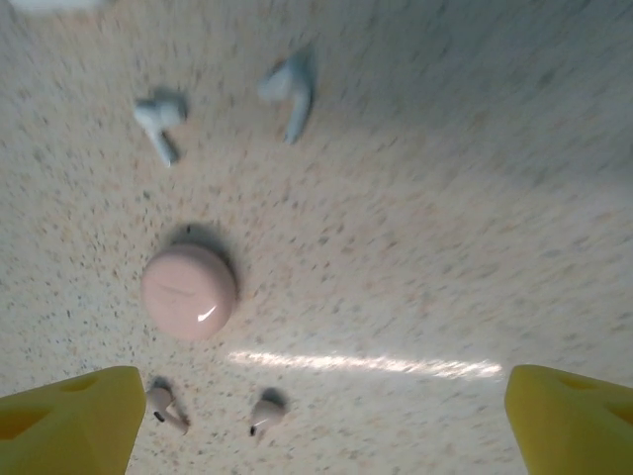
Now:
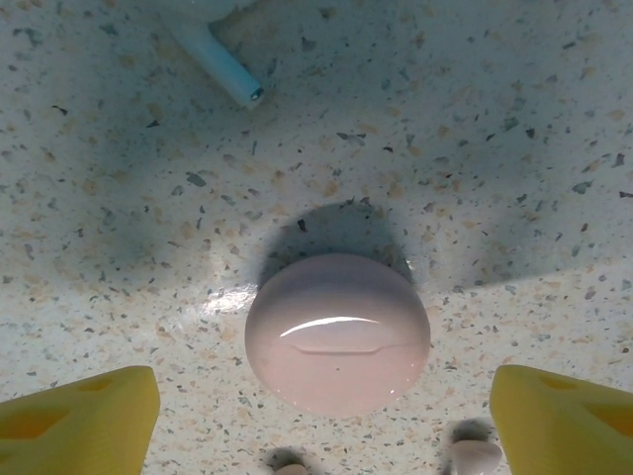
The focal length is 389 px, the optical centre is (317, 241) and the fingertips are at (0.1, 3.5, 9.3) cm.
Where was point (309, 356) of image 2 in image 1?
[162, 289]
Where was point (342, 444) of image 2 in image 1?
[195, 384]
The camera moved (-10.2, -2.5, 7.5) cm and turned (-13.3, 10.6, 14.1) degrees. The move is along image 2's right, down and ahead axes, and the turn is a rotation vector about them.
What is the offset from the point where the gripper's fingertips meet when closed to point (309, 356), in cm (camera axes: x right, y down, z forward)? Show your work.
Same point in image 1: (162, 289)
Lens distortion: small
Without the rotation = (162, 289) rotated by (13.3, -10.6, -14.1) degrees = (81, 248)
Shift in x = 81 - 309 = -228 px
Pixels from centre = 81 - 317 = -236 px
Depth = (focal length * move right - pixels from centre * move ahead) / shift = (389 * (-10.2) - (-236) * 7.5) / (-228) = (-3967.8 - (-1770)) / (-228) = -2197.8 / (-228) = 9.6 cm
Right of the camera = (x - centre x) * depth / focal length = (309 - 317) * 9.6 / 389 = -0.2 cm
Down from the camera = (y - centre y) * depth / focal length = (356 - 241) * 9.6 / 389 = 2.8 cm
From the fingertips = (right, down, depth) - fingertips = (-0.2, 2.8, 9.6) - (0.1, 3.5, 9.3) = (-0.3, -0.7, 0.3) cm
Between the fingers? maybe
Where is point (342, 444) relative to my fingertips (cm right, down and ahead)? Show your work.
Same point in image 1: (195, 384)
Lens distortion: small
Without the rotation = (195, 384) rotated by (13.3, -10.6, -14.1) degrees = (151, 328)
Shift in x = 151 - 342 = -191 px
Pixels from centre = 151 - 317 = -166 px
Depth = (focal length * move right - pixels from centre * move ahead) / shift = (389 * (-10.2) - (-166) * 7.5) / (-191) = (-3967.8 - (-1245)) / (-191) = -2722.8 / (-191) = 14.3 cm
Right of the camera = (x - centre x) * depth / focal length = (342 - 317) * 14.3 / 389 = 0.9 cm
Down from the camera = (y - centre y) * depth / focal length = (444 - 241) * 14.3 / 389 = 7.5 cm
From the fingertips = (right, down, depth) - fingertips = (0.9, 7.5, 14.3) - (0.1, 3.5, 9.3) = (0.8, 4.0, 5.0) cm
Between the fingers? no
